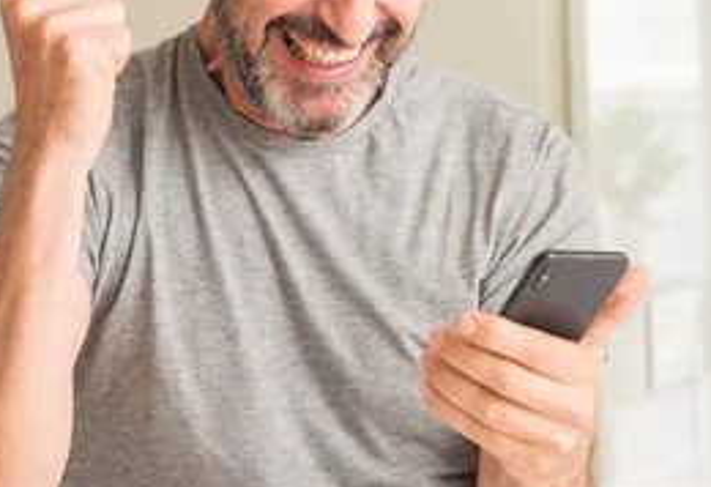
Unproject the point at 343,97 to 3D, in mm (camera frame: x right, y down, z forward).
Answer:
(-9, -107, 1678)

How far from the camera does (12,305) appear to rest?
1.54 metres

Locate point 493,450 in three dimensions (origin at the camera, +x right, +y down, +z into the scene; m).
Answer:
(0.09, 0.13, 1.49)

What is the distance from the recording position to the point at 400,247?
5.59 ft

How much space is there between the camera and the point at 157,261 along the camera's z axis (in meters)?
1.67

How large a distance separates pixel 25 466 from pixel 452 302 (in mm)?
351

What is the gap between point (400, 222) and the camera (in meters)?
1.71

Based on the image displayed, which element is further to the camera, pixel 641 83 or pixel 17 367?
pixel 641 83

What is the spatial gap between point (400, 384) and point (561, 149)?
224 mm

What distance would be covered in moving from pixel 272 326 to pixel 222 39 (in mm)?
223

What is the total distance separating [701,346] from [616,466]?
455mm

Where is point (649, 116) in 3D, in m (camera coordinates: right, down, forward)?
(0.33, -0.14, 2.55)

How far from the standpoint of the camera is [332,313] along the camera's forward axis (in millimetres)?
1681

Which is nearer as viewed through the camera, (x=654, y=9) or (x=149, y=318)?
(x=149, y=318)

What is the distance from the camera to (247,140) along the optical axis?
5.67 feet

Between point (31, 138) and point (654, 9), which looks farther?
point (654, 9)

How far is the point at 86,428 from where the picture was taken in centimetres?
167

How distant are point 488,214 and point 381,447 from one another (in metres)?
0.19

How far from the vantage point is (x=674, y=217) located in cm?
264

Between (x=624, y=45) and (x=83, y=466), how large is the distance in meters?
0.99

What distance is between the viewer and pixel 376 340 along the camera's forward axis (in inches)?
66.1
